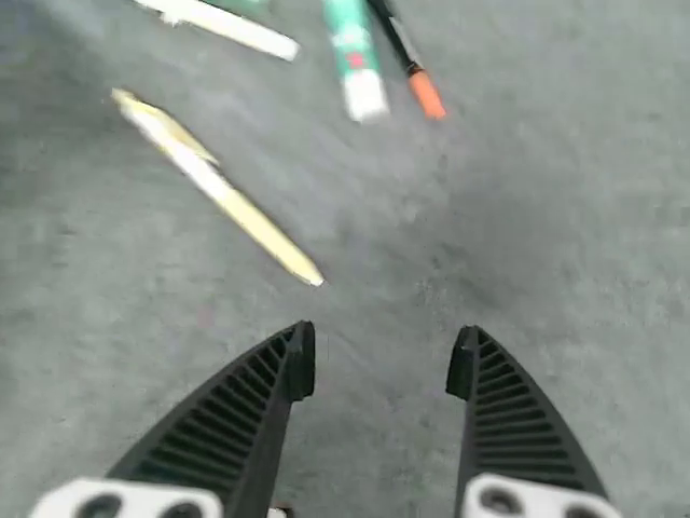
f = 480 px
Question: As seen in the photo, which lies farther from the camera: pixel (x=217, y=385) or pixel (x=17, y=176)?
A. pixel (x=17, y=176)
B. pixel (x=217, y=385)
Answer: A. pixel (x=17, y=176)

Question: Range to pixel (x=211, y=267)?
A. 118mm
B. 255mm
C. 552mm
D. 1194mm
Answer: B. 255mm

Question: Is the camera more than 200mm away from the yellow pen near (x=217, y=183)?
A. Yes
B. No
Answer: A. Yes

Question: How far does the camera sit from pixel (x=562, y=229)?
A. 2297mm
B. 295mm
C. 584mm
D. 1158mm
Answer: B. 295mm

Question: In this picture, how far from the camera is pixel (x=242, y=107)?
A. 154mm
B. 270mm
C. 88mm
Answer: B. 270mm

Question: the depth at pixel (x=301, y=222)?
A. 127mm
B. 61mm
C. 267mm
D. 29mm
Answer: C. 267mm

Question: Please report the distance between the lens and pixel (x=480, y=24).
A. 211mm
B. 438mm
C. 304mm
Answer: C. 304mm

